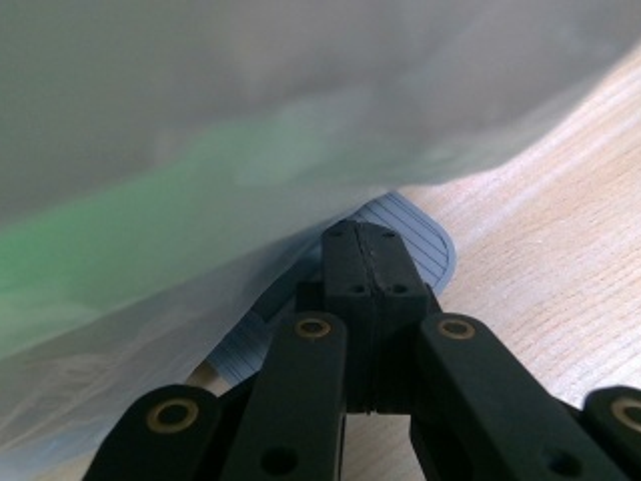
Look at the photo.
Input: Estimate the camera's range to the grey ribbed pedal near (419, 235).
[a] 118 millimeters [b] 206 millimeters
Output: [a]
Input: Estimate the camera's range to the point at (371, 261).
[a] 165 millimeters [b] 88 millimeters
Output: [b]
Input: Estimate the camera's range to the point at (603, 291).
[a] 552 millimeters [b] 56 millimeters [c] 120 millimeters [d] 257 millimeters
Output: [c]
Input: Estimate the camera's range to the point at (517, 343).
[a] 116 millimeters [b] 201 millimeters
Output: [a]
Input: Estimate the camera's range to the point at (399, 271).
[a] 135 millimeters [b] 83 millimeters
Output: [b]
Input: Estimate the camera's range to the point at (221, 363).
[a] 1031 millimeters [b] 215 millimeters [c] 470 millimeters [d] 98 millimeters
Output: [d]
